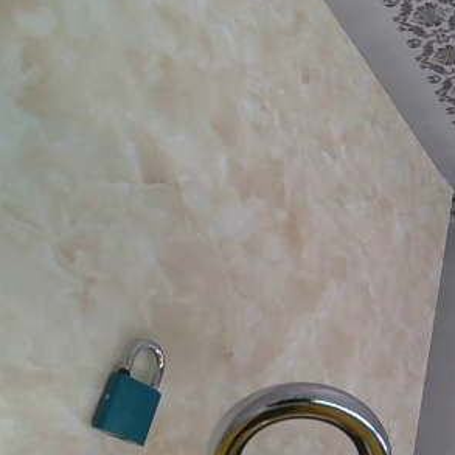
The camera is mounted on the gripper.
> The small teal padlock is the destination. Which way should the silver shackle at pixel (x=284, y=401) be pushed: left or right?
left
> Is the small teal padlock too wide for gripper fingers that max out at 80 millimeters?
Nope.
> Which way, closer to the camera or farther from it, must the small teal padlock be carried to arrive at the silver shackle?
closer
